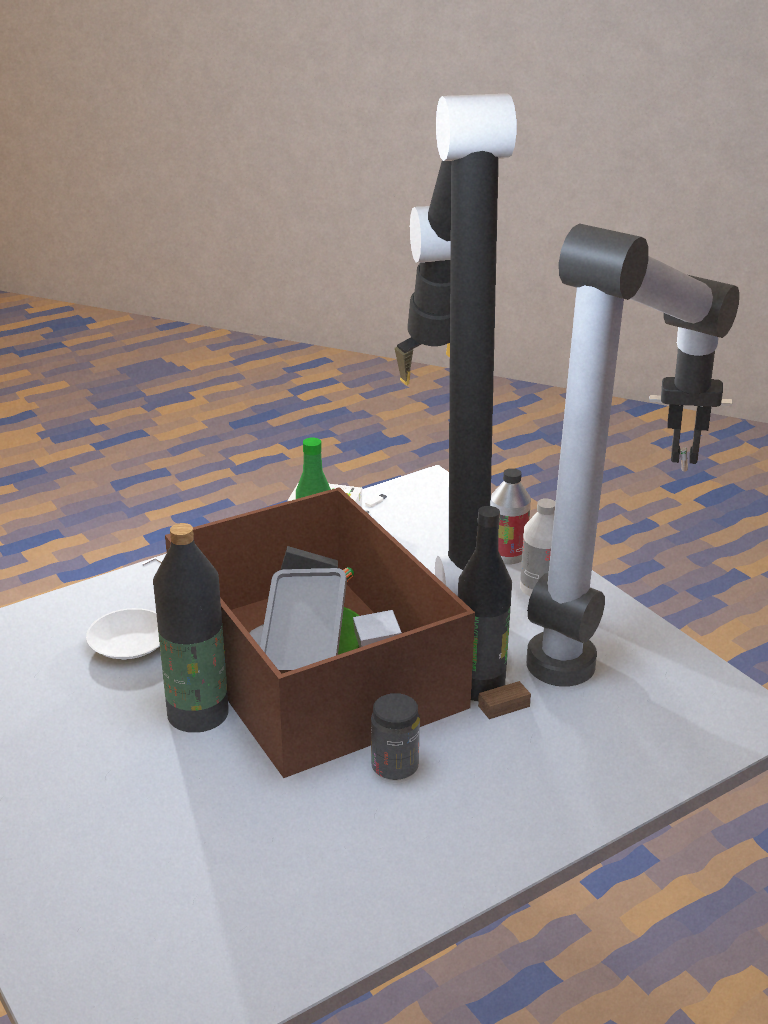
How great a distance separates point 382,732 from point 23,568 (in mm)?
2282

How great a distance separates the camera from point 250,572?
203.4 cm

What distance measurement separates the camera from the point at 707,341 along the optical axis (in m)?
1.916

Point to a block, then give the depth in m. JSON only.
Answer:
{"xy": [504, 700], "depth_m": 1.823}

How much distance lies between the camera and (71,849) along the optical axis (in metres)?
1.604

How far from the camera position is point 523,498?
6.964 feet

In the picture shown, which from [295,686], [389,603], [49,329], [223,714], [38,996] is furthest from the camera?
[49,329]

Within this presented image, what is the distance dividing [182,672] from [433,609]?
1.225 ft

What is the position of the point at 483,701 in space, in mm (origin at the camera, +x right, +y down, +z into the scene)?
(143, 273, 1828)

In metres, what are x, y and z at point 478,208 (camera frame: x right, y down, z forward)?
(0.125, -0.402, 1.686)

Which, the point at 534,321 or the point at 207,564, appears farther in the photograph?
the point at 534,321

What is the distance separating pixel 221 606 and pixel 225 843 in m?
0.328

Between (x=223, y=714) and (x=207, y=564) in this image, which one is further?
(x=223, y=714)

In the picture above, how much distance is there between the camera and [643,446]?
171.85 inches

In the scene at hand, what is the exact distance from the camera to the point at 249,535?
1999mm

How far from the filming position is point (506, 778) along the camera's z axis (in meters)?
1.719

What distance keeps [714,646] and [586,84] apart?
1.962m

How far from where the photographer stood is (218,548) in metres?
1.981
